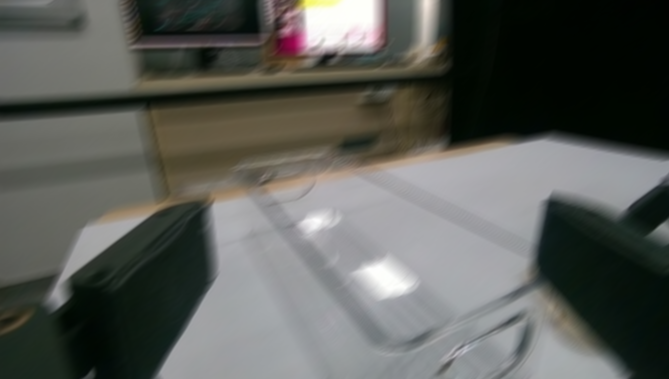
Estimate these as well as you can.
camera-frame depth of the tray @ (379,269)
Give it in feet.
Roughly 0.9 ft from the viewpoint.
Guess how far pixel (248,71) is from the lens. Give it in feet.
Approximately 5.2 ft.
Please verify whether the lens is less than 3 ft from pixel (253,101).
No.
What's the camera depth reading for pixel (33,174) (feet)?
I'd estimate 3.8 ft.
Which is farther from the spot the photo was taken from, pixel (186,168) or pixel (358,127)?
Pixel (358,127) is farther.
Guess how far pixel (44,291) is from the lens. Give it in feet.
4.2 ft or so.
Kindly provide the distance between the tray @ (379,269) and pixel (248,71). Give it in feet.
Approximately 4.9 ft.
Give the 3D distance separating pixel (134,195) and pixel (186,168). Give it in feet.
Estimated: 0.7 ft.
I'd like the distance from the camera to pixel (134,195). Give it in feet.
It's roughly 4.3 ft from the lens.
